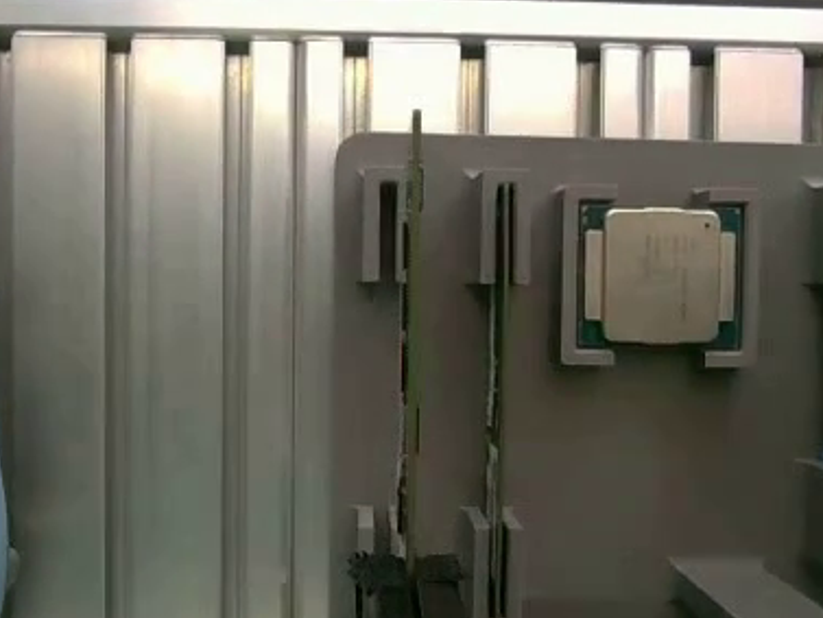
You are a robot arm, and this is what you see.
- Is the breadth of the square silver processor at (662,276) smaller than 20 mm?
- no
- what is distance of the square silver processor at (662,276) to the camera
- Depth: 274 mm.
